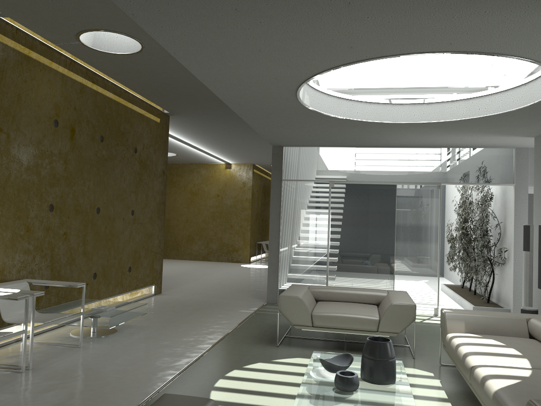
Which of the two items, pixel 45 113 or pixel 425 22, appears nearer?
pixel 425 22

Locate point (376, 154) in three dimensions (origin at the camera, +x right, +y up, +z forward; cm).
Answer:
(176, 81, 779)

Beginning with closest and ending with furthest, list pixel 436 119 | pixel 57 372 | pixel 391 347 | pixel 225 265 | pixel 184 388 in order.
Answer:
pixel 391 347 → pixel 184 388 → pixel 57 372 → pixel 436 119 → pixel 225 265

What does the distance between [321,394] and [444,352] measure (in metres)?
2.56

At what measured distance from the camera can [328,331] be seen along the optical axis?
509 cm

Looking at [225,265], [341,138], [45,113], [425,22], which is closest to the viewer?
[425,22]

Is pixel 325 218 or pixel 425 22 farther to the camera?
pixel 325 218

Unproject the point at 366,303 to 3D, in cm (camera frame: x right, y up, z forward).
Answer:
(118, -123, 576)

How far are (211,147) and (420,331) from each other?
7.77 m

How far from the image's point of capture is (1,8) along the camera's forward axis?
14.5 ft

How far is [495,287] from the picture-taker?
8.25 m

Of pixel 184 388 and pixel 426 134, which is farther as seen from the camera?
pixel 426 134

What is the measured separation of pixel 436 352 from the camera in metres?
5.19

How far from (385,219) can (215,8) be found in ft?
17.9

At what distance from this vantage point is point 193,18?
309cm

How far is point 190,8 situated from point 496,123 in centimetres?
437

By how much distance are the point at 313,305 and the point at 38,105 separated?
3878 millimetres

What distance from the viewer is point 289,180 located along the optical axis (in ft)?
26.2

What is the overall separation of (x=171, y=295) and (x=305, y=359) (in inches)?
168

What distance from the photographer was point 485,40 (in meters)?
3.28

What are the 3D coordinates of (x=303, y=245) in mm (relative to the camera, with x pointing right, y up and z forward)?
(560, -721, 7944)

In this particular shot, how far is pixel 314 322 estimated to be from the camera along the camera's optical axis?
5112 mm

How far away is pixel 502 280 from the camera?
7.84m
